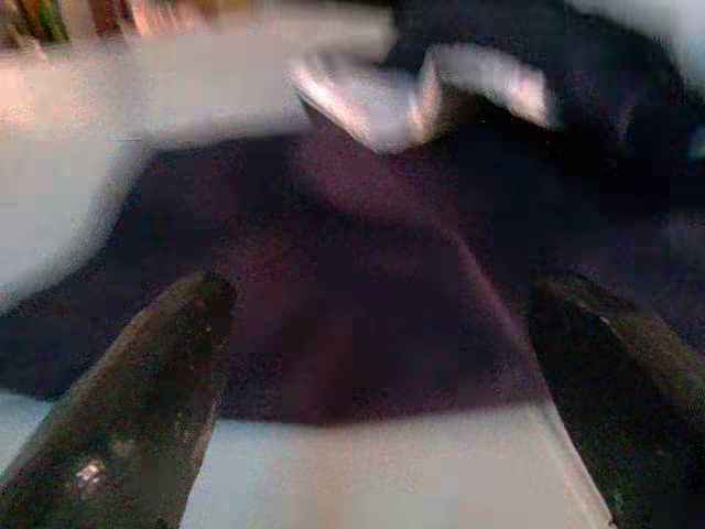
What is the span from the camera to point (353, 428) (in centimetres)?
13.1

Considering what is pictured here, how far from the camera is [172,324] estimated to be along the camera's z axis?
0.238 feet

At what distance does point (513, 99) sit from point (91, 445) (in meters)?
0.172

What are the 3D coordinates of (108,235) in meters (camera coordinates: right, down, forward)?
(-0.111, -0.011, 0.205)

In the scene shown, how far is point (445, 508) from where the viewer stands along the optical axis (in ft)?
0.374

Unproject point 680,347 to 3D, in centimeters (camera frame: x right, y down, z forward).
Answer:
(4.8, 1.3, 6.6)

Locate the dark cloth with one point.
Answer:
[364, 231]

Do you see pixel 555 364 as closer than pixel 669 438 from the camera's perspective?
No

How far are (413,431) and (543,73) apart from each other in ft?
0.457

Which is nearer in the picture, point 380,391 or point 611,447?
point 611,447

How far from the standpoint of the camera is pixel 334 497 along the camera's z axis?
0.115 m

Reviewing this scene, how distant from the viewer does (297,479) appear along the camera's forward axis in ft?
0.388

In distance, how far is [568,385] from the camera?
83mm

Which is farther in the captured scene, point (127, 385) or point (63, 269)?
point (63, 269)

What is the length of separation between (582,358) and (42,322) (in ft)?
0.566

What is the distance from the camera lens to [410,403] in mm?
135

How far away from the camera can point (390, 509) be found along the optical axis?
11.4 cm

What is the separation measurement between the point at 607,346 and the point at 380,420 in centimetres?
7.7
